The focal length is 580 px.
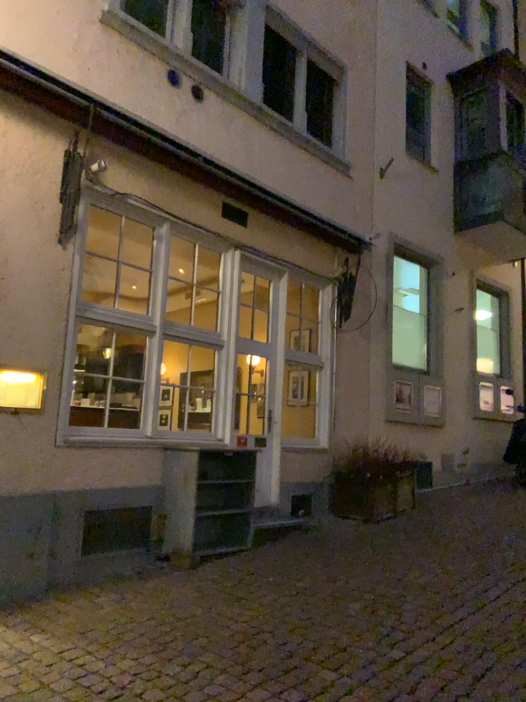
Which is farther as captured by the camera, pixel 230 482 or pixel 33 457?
pixel 230 482

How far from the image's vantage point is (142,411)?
489cm

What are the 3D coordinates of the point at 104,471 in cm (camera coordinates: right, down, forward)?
(-125, 101, 461)

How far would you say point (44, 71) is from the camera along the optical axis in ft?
14.3

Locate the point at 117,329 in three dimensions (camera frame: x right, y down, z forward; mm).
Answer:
(-1185, -118, 4801)

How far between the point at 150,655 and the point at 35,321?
2.39 m

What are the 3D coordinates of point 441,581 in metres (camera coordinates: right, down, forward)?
(1.27, 1.69, 4.15)

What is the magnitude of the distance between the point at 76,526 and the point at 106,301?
1.81m

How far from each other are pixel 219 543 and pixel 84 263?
8.29 feet

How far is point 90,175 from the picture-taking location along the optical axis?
466 centimetres

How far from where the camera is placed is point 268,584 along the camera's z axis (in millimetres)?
4148

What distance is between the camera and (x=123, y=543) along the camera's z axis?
464cm

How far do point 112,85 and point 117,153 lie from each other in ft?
1.77

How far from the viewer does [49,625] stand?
3.42m

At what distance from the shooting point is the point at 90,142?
183 inches

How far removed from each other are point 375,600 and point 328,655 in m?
0.85

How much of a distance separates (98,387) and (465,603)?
308 cm

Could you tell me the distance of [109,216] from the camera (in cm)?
493

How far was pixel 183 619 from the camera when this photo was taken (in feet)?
11.5
